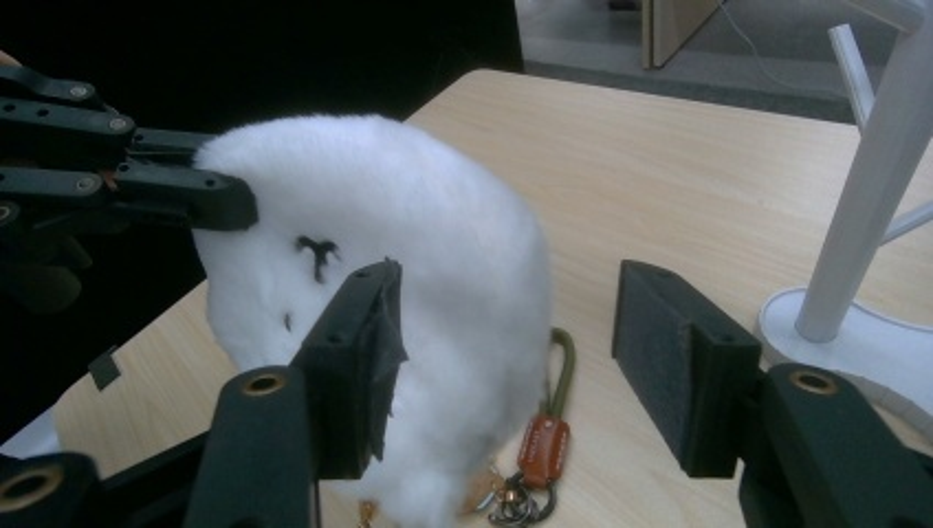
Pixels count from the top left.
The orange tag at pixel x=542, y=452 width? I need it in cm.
Just about 2 centimeters.
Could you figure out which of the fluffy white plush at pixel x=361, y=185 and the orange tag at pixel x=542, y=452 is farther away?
It would be the orange tag.
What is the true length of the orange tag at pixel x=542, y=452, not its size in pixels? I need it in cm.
4 centimeters.
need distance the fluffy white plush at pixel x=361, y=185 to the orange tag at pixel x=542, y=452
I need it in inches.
Best guess: 8 inches.
